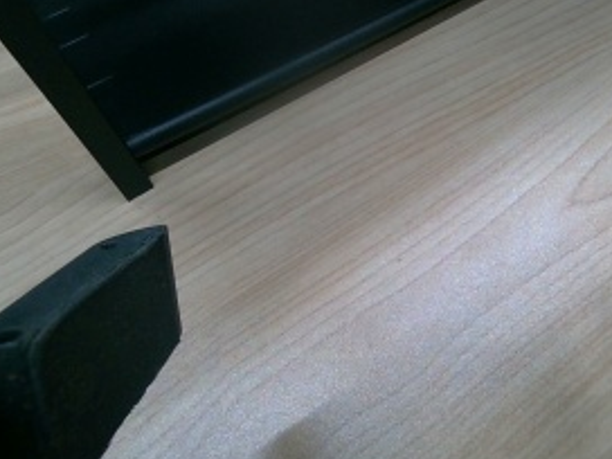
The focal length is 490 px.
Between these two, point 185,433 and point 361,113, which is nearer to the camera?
point 185,433

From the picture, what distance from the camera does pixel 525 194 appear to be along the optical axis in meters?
0.13

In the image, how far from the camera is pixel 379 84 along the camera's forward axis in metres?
0.16

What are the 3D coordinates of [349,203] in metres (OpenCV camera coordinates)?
(0.012, -0.007, 0.135)

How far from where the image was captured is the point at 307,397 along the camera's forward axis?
0.11 meters

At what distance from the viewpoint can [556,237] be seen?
118mm

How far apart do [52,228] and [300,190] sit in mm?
72

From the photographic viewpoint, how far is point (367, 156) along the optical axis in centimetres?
14.4

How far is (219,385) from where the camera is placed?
0.11 meters

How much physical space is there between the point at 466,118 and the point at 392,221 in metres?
0.04

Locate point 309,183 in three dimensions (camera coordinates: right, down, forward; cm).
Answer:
(0.1, -1.3, 14.2)

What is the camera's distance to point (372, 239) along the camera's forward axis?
0.13 metres

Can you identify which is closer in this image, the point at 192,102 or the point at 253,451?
the point at 253,451

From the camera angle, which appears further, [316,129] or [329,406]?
[316,129]

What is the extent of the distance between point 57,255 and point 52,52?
5.4cm

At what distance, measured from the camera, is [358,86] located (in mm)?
163

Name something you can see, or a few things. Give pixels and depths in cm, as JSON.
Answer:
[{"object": "shelf leg", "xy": [52, 70], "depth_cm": 12.1}]

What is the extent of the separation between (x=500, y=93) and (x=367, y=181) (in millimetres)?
55
